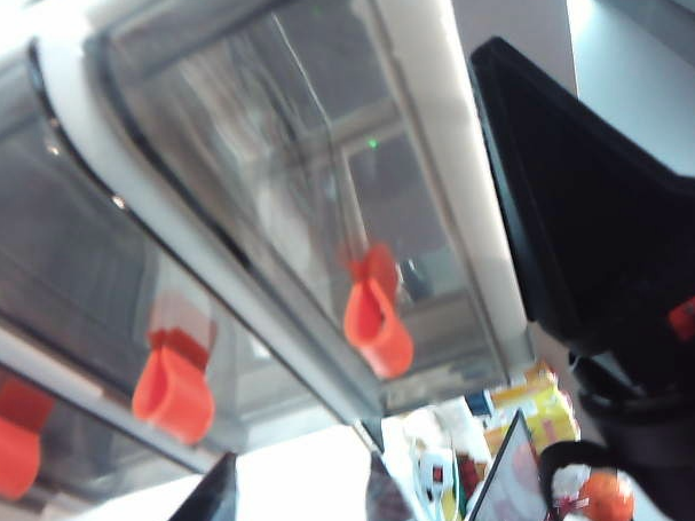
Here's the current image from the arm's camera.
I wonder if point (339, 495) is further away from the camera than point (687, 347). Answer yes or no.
yes

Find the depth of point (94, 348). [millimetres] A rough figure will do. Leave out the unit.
123

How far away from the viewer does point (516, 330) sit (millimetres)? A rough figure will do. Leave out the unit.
133

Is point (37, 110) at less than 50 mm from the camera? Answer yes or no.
no

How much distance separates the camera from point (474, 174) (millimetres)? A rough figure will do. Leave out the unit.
97

